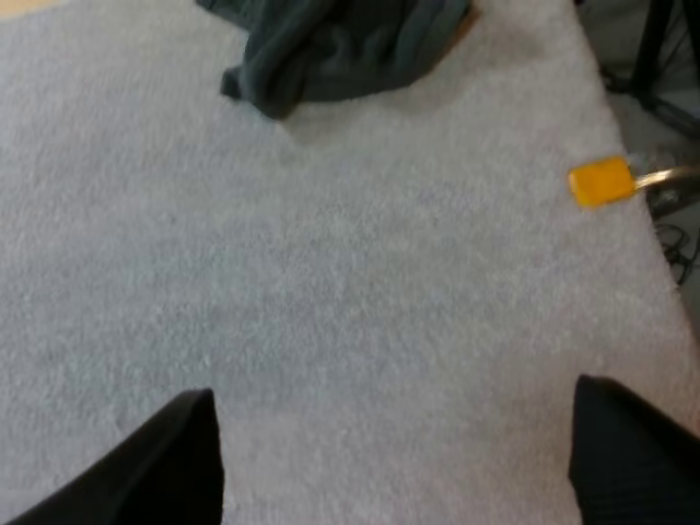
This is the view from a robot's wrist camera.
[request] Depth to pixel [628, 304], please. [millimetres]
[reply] 378
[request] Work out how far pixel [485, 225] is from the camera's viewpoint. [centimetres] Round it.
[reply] 41
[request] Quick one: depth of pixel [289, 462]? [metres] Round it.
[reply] 0.37
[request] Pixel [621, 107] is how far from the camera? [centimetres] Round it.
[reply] 120
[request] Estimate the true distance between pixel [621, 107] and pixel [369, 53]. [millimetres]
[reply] 905
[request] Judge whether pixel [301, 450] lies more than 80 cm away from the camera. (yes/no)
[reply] no
